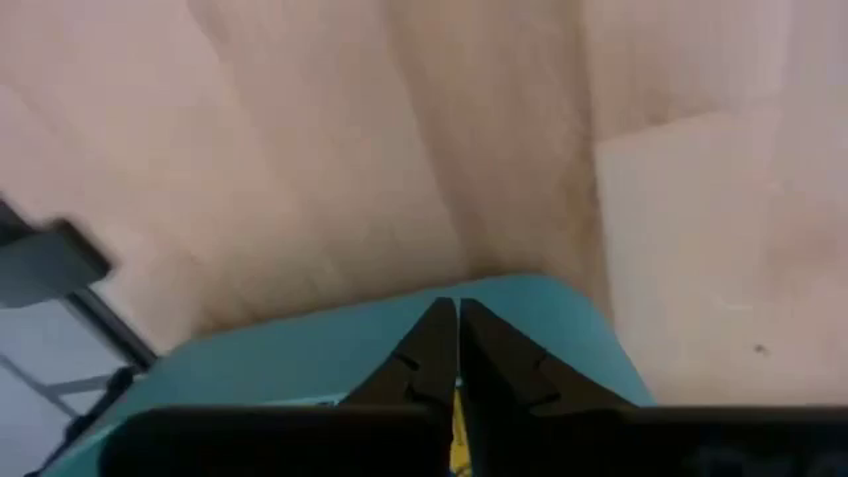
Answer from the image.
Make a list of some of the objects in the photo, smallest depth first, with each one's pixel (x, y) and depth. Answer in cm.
teal plastic bin: [319, 357], 13.3 cm
black metal stand: [54, 261], 15.7 cm

